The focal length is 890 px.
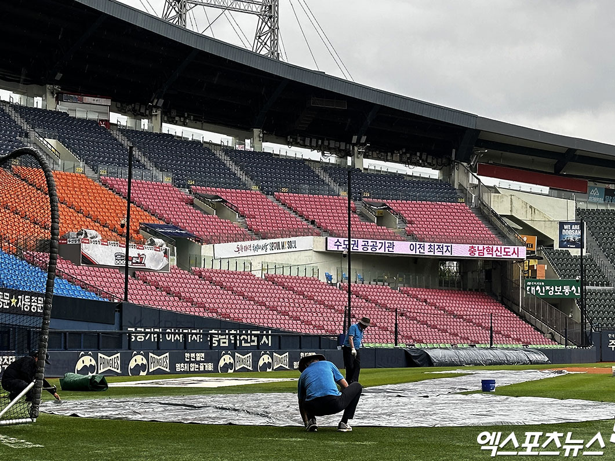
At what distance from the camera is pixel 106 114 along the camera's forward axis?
176 ft

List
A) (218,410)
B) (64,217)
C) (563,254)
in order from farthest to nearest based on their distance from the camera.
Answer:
(563,254), (64,217), (218,410)

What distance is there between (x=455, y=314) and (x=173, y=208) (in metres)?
16.2

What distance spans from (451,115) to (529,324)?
15694mm

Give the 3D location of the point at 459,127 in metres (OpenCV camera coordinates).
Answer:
(10.23, -6.97, 60.22)

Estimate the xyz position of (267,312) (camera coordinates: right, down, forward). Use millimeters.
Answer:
(-1791, 3673, 39919)

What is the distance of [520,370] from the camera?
97.4 feet

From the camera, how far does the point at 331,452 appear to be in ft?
30.4

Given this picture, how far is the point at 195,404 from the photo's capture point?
14.9 meters

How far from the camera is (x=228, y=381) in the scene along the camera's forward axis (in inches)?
922

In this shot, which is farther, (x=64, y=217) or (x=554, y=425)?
(x=64, y=217)

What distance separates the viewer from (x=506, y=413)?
1293 centimetres

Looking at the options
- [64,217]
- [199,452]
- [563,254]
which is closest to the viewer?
[199,452]

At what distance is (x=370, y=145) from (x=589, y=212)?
15.9 m

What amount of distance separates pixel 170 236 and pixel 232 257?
3957 mm

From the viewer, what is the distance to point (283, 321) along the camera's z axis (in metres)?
39.8

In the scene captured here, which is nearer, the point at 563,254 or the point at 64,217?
the point at 64,217

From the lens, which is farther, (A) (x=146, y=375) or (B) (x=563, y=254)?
(B) (x=563, y=254)

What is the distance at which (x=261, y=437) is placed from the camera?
10.6 meters

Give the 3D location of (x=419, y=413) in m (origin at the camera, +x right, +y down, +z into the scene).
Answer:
(1.67, 2.74, 13.36)

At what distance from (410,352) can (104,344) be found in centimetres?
1306

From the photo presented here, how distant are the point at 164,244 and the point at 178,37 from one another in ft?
44.1

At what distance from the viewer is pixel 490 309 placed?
5122 centimetres
